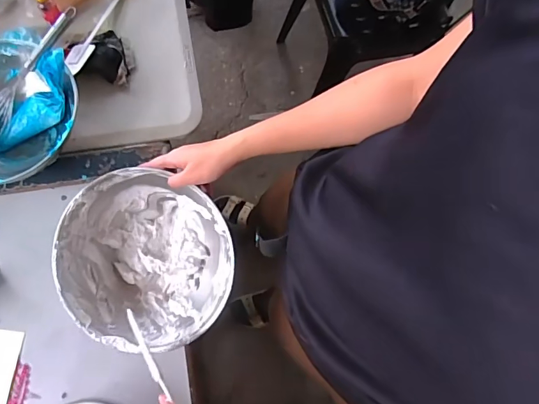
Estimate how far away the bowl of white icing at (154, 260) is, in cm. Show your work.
Edge pixels: (135, 167), (135, 354)
Actual size ~ 26.1 cm
Apparent size = 354 - 167 = 187 px
Focal length ~ 420 px
Distance = focal length * actual size / apparent size = 420 * 26.1 / 187 = 58.6 cm
